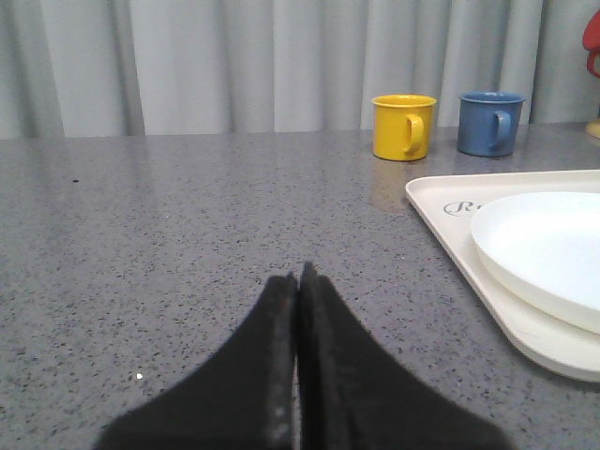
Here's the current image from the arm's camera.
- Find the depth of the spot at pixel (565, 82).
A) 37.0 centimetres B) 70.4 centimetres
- B
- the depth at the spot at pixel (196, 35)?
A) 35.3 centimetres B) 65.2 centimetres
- B
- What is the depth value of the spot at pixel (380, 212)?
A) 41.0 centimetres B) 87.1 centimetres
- A
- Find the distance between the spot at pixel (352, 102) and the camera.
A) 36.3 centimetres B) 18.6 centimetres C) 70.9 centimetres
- C
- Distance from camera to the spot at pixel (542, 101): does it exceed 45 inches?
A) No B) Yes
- A
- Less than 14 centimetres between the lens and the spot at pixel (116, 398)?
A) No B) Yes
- A
